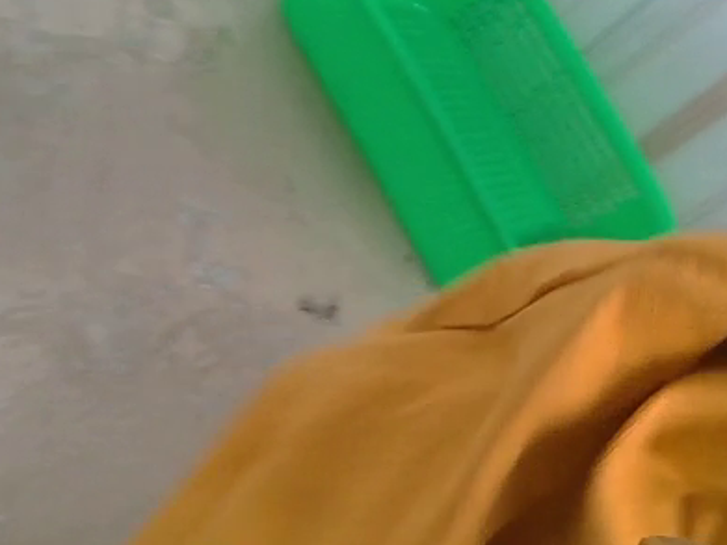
<question>What is the depth value of the green plastic basket at pixel (460, 73)? Round it.</question>
<answer>70 centimetres</answer>
<question>Which of these two is further from the camera: the spot at pixel (683, 300), the spot at pixel (361, 86)?</question>
<answer>the spot at pixel (361, 86)</answer>
<question>How far would I have to move to get from the spot at pixel (683, 300) to the green plastic basket at pixel (460, 73) in a straight line? Round it.</question>
<answer>61 centimetres</answer>
<question>Along the viewing direction, how far away is the spot at pixel (99, 49)? Round it.</question>
<answer>46 centimetres</answer>
<question>Please determine how far apart the spot at pixel (361, 86) and the spot at pixel (724, 352) are. Round it.</question>
<answer>43 centimetres</answer>
<question>Distance of the spot at pixel (553, 45) from the lens? Round it.</question>
<answer>66 centimetres</answer>
